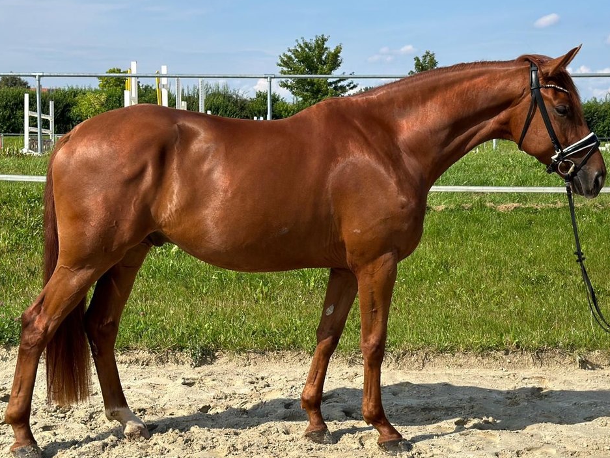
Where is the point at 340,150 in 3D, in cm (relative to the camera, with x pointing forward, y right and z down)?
(406, 21, -47)

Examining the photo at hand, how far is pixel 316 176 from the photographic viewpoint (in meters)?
4.00

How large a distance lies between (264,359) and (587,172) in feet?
10.3

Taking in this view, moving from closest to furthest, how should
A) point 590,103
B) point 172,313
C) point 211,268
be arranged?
1. point 172,313
2. point 211,268
3. point 590,103

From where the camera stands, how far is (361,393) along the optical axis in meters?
5.25

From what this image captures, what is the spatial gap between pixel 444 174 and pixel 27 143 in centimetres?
751

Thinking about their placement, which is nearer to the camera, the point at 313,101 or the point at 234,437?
the point at 234,437

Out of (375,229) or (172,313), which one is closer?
(375,229)

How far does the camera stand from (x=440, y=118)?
4192 mm

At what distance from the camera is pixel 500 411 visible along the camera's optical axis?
16.1 ft

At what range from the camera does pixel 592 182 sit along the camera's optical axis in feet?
13.2

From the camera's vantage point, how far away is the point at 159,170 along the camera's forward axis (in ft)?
12.8

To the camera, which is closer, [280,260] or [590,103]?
[280,260]

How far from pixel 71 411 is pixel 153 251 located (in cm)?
369

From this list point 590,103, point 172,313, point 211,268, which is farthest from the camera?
point 590,103

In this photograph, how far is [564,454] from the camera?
4065 millimetres

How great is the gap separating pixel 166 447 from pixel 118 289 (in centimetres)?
103

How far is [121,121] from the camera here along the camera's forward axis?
3979 mm

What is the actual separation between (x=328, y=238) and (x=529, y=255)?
494 cm

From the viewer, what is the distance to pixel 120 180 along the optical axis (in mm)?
3835

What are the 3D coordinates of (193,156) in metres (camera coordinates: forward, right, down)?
(3.95, -0.65, -0.42)

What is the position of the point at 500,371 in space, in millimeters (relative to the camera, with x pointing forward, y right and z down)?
(5816, 1649, 1204)

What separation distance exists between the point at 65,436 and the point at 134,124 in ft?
6.44
